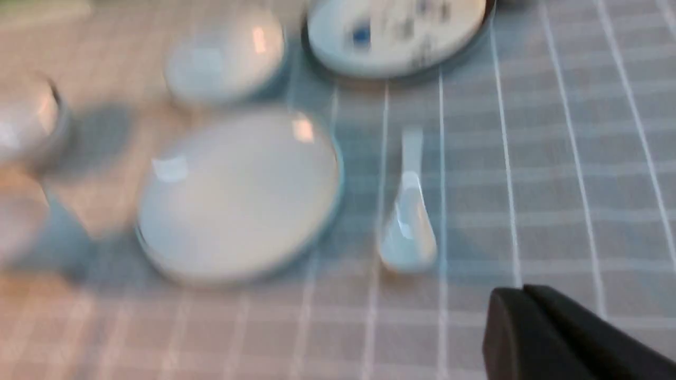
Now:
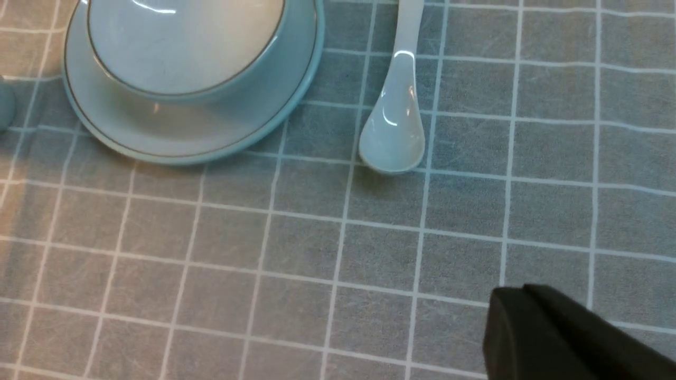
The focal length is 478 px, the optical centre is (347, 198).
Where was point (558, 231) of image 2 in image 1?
hidden
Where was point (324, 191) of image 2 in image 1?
[352, 293]
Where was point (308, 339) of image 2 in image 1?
out of view
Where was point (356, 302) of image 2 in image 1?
out of view
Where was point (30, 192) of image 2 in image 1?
[100, 318]
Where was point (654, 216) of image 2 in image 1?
[655, 289]
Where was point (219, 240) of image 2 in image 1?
[262, 347]
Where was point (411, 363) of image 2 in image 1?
out of view
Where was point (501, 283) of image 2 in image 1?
hidden
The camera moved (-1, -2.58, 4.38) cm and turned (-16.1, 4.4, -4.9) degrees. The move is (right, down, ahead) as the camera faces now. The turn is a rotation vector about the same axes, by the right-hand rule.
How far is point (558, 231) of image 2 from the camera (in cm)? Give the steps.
Same point in image 1: hidden, so can't triangulate
Depth ≈ 28.4 cm
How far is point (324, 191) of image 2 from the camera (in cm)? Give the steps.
Same point in image 1: (352, 293)
Lens distortion: small
With the camera's turn undone = (352, 293) rotated by (16.1, -4.4, 4.9) degrees = (313, 156)
Parallax in y = 156 - 191 = -35 px
Pixels from centre = 156 - 198 = -42 px
Depth = (focal length × move down - pixels from centre × move ahead) / parallax = (478 × (-2.58) - (-42) × 4.38) / (-35) = (-1233.24 - (-183.96)) / (-35) = -1049.28 / (-35) = 30.0 cm
